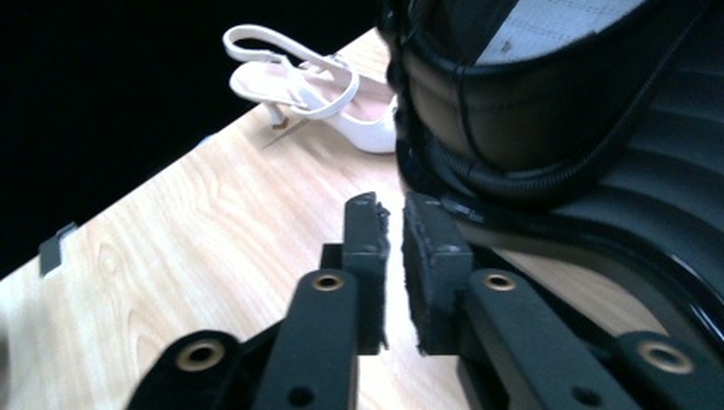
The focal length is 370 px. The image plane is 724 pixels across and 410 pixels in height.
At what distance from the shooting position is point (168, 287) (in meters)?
0.32

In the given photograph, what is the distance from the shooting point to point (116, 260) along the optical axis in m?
0.35

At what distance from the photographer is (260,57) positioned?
335 mm

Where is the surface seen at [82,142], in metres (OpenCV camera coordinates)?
(-0.501, -0.112, 0.663)

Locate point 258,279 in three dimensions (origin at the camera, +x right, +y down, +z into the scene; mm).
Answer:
(-85, 62, 307)

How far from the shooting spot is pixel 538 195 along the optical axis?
15.4cm

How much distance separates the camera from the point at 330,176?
13.99 inches

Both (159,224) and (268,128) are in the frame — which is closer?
(159,224)

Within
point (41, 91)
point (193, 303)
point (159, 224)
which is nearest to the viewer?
point (193, 303)

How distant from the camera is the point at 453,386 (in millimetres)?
231

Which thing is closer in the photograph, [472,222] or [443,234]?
[443,234]

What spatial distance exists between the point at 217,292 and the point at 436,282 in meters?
0.28

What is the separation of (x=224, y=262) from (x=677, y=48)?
0.32 metres

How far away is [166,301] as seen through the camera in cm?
31.5

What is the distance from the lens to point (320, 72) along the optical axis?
0.37 m

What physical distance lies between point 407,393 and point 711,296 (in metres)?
0.17

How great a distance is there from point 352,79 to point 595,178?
0.23m

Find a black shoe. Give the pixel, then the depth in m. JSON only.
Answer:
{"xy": [548, 77], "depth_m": 0.101}
